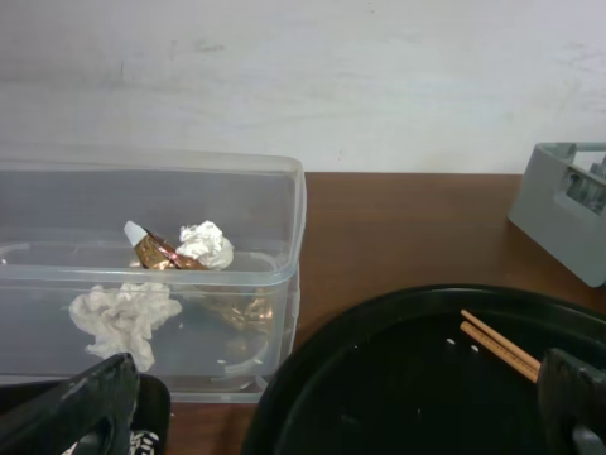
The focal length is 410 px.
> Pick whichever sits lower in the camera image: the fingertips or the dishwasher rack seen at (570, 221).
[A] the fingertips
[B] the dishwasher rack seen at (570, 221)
A
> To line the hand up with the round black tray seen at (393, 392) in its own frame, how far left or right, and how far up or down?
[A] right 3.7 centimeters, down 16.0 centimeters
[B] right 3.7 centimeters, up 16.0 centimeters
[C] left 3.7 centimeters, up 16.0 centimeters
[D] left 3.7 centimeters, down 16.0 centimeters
A
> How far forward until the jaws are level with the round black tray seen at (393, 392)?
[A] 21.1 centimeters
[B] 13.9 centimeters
B
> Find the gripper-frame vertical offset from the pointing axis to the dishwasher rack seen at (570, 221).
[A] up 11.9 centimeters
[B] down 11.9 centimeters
B
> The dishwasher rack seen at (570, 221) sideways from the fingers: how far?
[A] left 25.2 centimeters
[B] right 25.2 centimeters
B
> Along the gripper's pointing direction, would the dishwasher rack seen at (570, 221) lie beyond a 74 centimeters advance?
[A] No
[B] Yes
A
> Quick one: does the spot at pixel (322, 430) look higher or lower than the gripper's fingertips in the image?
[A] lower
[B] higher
A
